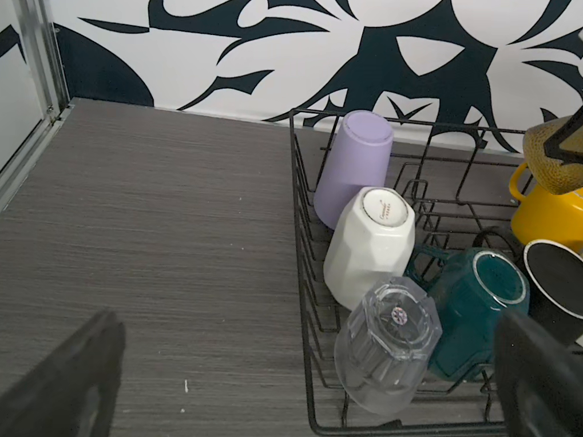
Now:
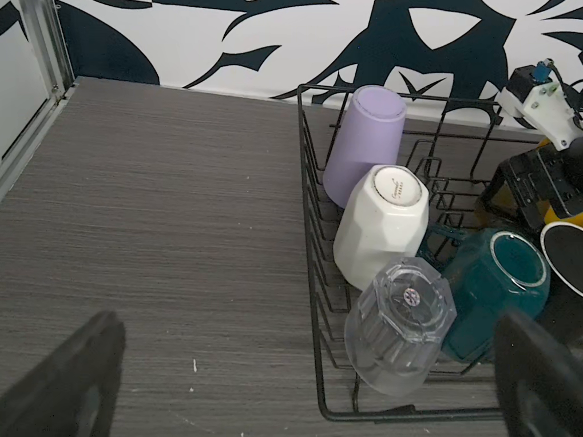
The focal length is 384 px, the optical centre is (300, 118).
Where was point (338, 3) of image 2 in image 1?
[329, 31]
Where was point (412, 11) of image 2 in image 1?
[400, 39]
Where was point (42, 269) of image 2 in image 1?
[34, 289]
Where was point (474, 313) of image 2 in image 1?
[459, 331]
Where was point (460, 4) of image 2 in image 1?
[444, 34]
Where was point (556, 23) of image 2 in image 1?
[535, 52]
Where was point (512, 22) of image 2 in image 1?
[494, 50]
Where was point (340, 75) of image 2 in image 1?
[331, 99]
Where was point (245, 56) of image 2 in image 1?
[239, 80]
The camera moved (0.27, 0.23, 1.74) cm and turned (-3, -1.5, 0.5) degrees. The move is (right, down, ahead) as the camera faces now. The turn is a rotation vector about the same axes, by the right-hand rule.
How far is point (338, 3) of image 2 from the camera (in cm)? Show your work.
In image 1: (329, 31)
Lens distortion: small, but non-square pixels can throw off triangulation
Depth by eye ≈ 57.9 cm
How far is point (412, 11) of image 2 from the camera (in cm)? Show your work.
In image 1: (400, 39)
Lens distortion: small, but non-square pixels can throw off triangulation
Depth by eye ≈ 59.2 cm
